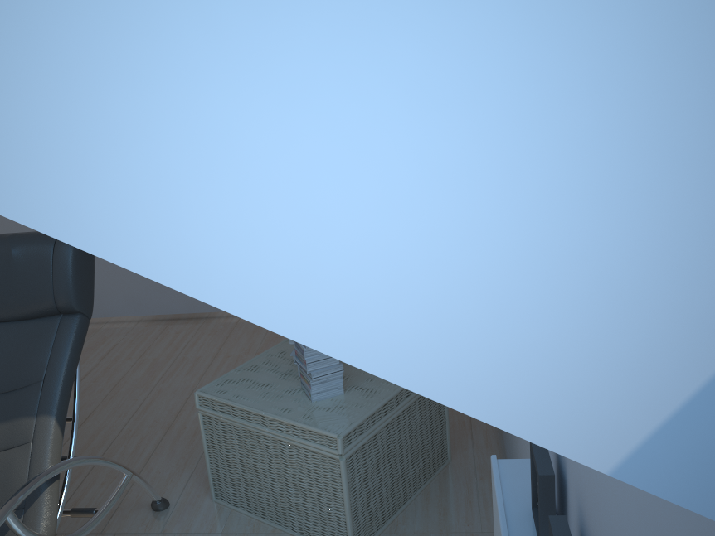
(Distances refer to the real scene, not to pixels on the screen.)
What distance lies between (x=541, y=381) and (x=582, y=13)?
19 centimetres

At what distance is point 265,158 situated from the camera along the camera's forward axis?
383mm

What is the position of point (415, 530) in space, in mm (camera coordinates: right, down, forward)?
(220, 991, 2808)

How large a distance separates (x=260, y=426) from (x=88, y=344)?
8.42ft

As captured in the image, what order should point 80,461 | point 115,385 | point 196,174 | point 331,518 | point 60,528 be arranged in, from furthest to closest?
point 115,385
point 60,528
point 331,518
point 80,461
point 196,174

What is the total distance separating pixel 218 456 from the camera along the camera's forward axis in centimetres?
298

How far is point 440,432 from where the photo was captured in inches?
124

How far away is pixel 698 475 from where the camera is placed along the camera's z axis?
0.42 meters

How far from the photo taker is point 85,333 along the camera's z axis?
2.56 m

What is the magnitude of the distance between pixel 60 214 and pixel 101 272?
16.4 feet

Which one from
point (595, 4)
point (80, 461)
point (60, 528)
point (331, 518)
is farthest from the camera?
point (60, 528)

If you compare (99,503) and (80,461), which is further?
(99,503)

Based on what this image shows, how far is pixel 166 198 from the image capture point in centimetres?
39

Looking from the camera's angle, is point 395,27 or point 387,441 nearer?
point 395,27

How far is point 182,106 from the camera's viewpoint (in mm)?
378

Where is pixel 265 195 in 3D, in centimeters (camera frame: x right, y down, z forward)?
(-5, -4, 39)

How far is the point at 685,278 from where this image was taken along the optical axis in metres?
0.38

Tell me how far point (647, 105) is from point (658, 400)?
16 centimetres

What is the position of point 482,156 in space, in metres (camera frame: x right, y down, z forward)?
(0.06, -0.06, 0.37)

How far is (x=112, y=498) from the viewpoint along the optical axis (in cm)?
264

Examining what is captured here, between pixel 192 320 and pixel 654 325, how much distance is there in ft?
16.2

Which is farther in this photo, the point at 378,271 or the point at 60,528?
the point at 60,528

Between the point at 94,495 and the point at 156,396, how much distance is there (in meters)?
0.91
